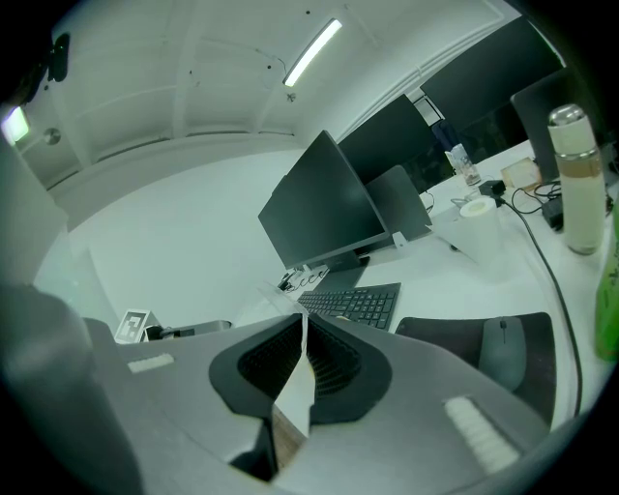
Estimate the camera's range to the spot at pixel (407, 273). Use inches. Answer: Approx. 13.5 inches.
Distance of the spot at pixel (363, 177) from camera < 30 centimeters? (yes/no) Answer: No.
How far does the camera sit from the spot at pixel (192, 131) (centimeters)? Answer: Approx. 163.8 centimeters.
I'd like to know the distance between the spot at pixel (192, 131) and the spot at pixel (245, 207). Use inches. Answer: Approx. 67.8 inches.
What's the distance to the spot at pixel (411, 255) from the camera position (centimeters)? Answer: Approx. 39.1 centimeters.
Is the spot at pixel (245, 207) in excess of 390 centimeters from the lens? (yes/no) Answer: No.
